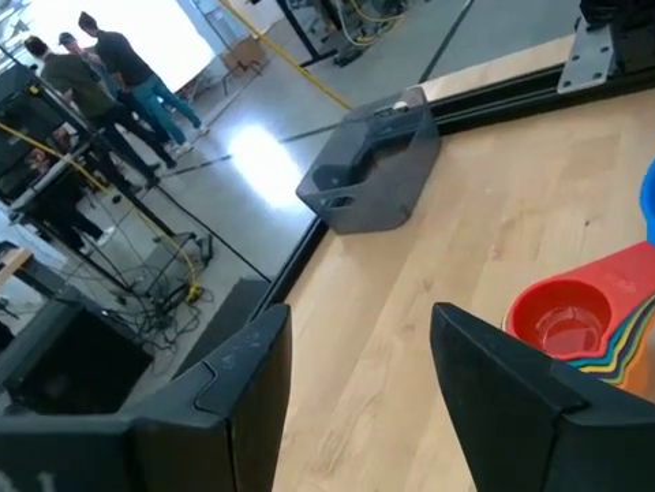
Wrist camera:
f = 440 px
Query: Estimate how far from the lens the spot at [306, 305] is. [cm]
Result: It's 54.4 centimetres away.
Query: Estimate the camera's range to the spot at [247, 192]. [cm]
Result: Approximately 334.7 centimetres.
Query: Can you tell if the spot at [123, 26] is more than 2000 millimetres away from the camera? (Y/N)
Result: Y
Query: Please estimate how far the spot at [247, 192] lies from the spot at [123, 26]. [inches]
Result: About 113.9 inches.
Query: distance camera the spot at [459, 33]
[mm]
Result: About 3132 millimetres.
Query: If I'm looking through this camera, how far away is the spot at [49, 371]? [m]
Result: It's about 2.065 metres away.
